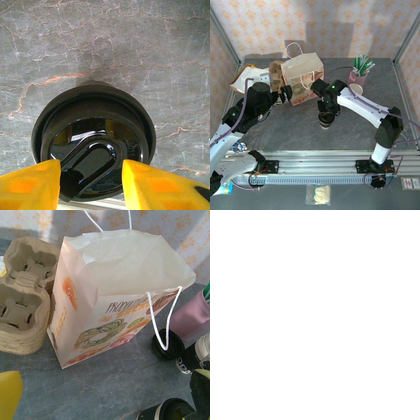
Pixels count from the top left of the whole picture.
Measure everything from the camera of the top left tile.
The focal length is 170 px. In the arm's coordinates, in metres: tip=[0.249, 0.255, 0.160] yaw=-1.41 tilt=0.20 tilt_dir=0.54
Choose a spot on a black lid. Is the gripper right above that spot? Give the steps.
Black lid: at (94, 131)
Spot straight below the gripper: (93, 151)
Offset right in the image ≈ 0.001 m
Offset up in the image ≈ 0.013 m
Image right, in the arm's axes = (cos(yaw), sin(yaw)) = (cos(-1.41), sin(-1.41)) = (0.160, -0.987)
Image up, in the arm's axes = (-sin(yaw), cos(yaw)) = (0.987, 0.160)
Move = offset right × image right + offset up × image up = 0.001 × (0.160, -0.987) + 0.013 × (0.987, 0.160) = (0.013, 0.001) m
Target = tip + move = (0.249, 0.255) + (0.013, 0.001) = (0.262, 0.256) m
Length of the move = √(0.013² + 0.001²) = 0.013 m
Lined up (within 0.02 m)? 0.013 < 0.02, so yes
